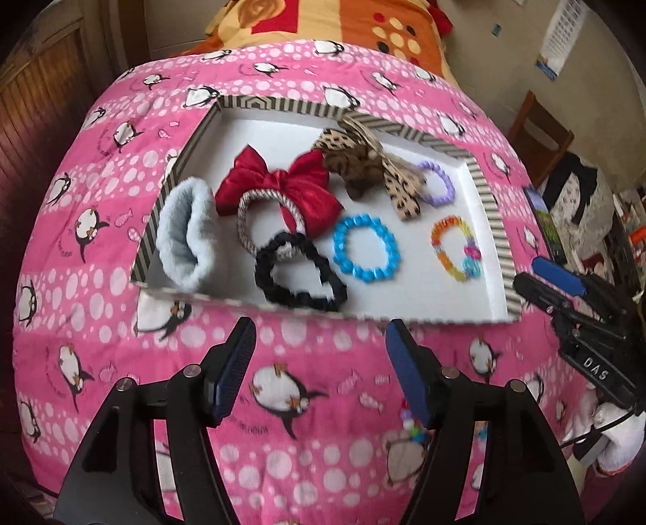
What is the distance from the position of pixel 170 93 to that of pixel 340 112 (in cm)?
24.7

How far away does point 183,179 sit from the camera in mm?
188

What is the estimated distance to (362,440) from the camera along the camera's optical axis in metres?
0.15

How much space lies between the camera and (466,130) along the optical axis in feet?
1.09

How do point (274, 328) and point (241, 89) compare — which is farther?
point (241, 89)

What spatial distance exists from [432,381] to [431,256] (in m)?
0.18

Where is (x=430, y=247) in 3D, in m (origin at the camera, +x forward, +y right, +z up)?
(0.229, 0.109, 0.017)

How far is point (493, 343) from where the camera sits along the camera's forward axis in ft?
0.67

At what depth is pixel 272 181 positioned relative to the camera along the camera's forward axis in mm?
198

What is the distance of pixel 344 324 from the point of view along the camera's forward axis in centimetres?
18.4

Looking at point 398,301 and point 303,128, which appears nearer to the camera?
point 398,301

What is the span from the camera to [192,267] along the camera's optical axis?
0.452ft

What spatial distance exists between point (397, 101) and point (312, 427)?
427 mm

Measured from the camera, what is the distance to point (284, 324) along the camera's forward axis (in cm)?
17.6

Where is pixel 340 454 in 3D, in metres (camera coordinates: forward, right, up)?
(0.145, 0.016, -0.140)

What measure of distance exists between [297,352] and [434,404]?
119 millimetres

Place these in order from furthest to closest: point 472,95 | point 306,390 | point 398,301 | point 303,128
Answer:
1. point 472,95
2. point 303,128
3. point 398,301
4. point 306,390

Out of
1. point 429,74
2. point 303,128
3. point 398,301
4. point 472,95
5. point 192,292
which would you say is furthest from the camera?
point 472,95

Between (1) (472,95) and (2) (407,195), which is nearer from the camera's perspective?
(2) (407,195)

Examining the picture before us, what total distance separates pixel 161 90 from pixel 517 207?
1.914 feet

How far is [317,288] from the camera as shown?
0.19 meters

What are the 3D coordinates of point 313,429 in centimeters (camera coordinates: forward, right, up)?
(15.0, -0.5, -11.7)

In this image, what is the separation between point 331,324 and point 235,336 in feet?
0.32
